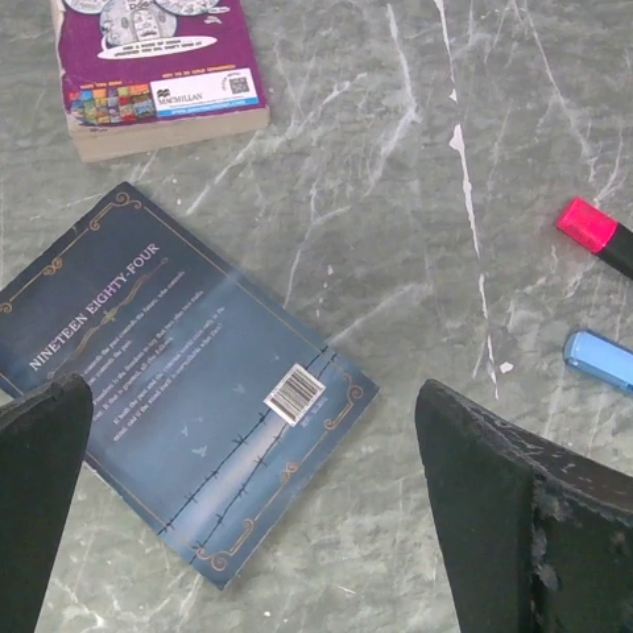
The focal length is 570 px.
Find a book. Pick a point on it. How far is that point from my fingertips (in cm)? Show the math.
Where the fingertips would meet: at (250, 386), depth ≈ 14.9 cm
Book: at (231, 401), depth ≈ 33.1 cm
Ahead = object depth - fingertip depth = 33.1 - 14.9 = 18.2 cm
Right of the fingertips ≈ -1.9 cm
Down from the fingertips ≈ 3.0 cm
Total distance = sqrt(ahead^2 + right^2 + down^2) = sqrt(18.2^2 + (-1.9)^2 + 3.0^2) = 18.5 cm
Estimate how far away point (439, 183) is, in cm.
39.4
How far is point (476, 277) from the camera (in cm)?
37.8
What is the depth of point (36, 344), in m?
0.331
